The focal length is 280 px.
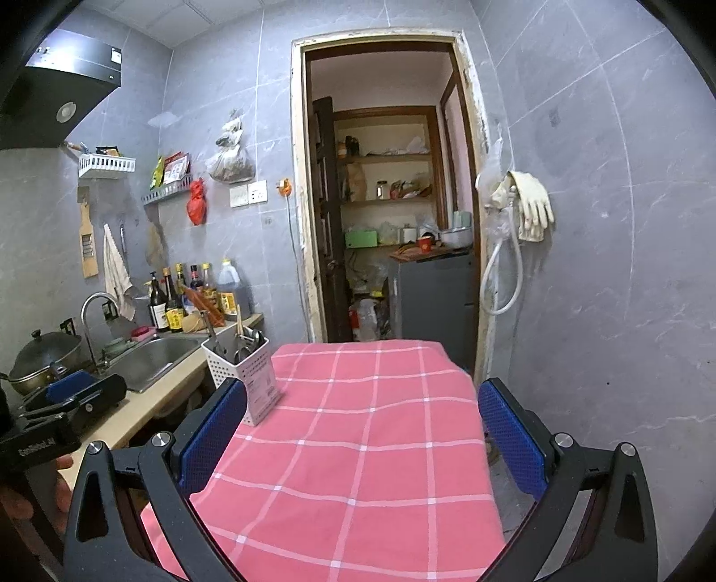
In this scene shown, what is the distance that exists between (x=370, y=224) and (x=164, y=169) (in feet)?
5.614

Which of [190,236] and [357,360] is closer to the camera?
[357,360]

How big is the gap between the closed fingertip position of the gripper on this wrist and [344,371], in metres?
0.518

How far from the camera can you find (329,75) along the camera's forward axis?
164.9 centimetres

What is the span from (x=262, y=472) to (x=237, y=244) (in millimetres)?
945

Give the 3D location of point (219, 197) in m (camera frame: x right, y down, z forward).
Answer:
(-0.591, -0.442, 1.003)

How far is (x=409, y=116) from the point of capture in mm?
1909

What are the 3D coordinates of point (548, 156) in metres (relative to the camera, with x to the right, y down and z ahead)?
(0.579, -0.444, 0.610)

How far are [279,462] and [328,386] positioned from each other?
24.3 cm

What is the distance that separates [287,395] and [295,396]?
0.018 meters

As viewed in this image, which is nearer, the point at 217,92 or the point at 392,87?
the point at 217,92

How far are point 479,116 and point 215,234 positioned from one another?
47.40 inches

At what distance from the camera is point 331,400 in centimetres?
53.9

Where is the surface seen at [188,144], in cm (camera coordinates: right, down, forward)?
(-79.2, -72.8, 94.1)

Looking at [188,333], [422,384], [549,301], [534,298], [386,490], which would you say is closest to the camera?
[386,490]

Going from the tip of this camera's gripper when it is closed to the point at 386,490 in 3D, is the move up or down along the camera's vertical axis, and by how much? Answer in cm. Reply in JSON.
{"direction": "down", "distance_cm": 21.4}

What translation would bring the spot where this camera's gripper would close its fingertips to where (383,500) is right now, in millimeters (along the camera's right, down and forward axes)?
(29, 218, 156)

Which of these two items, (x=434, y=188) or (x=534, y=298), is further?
(x=434, y=188)

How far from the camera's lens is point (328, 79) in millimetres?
1700

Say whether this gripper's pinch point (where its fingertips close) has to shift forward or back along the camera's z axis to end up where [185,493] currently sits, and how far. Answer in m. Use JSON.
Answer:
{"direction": "back", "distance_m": 0.076}

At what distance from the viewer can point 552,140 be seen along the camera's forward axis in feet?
1.846

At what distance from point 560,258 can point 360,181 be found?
1.869 m

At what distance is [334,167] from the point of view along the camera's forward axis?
1.731 m

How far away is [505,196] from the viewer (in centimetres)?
79.0

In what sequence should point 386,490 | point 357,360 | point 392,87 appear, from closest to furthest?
point 386,490
point 357,360
point 392,87

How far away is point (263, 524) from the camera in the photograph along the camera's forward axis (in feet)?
0.765

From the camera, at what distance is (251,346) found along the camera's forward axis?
479 mm
